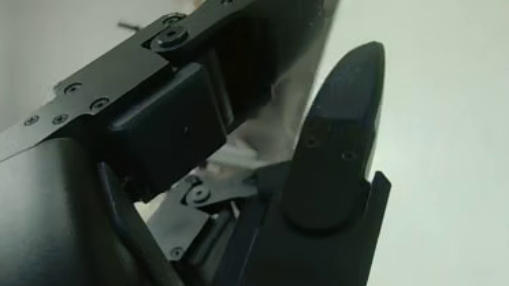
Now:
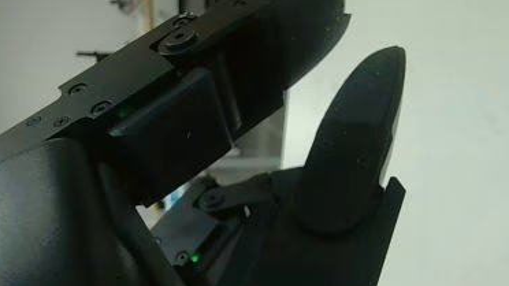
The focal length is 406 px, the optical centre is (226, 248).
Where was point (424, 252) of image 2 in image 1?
[405, 257]
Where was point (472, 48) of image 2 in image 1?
[486, 68]
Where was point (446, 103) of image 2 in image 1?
[453, 117]
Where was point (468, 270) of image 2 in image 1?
[441, 277]
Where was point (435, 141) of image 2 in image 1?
[436, 152]
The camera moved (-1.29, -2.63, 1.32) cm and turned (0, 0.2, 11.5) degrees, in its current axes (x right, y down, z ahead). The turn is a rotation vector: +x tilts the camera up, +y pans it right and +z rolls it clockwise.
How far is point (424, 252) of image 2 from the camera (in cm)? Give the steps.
Same point in image 1: (405, 257)
Lens distortion: small
Corrected for the turn = (405, 257) rotated by (0, -0.2, -11.5) degrees = (402, 221)
Disparity in y = 221 - 252 = -31 px
Pixels from centre = 221 - 248 = -27 px
Depth = (focal length × move down - pixels from centre × move ahead) / disparity = (406 × (-2.63) - (-27) × 1.32) / (-31) = (-1067.78 - (-35.64)) / (-31) = -1032.14 / (-31) = 33.3 cm
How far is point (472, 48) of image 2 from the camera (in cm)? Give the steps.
Same point in image 1: (486, 68)
Lens distortion: small
Corrected for the turn = (486, 68) rotated by (0, -0.2, -11.5) degrees = (443, 20)
Disparity in x = 443 - 472 = -29 px
Pixels from centre = 443 - 226 = 217 px
Depth = (focal length × move right - pixels from centre × move ahead) / disparity = (406 × (-1.29) - 217 × 1.32) / (-29) = (-523.74 - 286.44) / (-29) = -810.18 / (-29) = 27.9 cm
